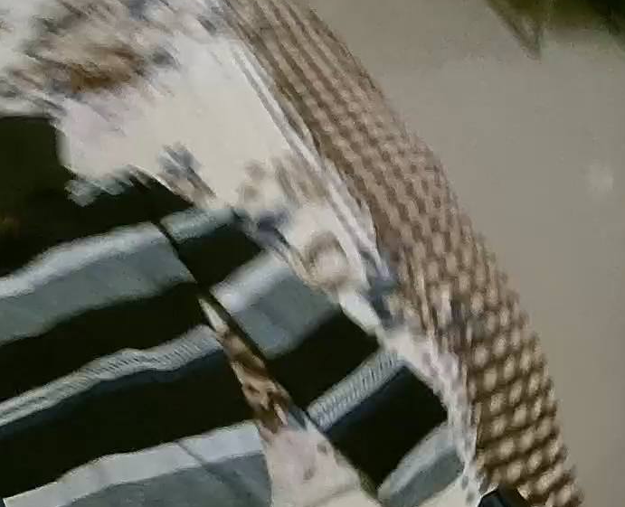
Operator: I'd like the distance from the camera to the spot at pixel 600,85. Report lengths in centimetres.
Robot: ~156.5 cm
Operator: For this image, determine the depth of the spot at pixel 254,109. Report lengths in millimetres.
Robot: ~729 mm
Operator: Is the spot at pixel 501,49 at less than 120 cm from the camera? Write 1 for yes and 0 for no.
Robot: 0
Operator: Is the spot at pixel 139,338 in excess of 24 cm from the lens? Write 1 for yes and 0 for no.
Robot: 1
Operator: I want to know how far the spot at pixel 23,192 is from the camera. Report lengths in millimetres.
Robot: ~622 mm
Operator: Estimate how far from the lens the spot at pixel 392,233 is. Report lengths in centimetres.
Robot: ~63.7 cm
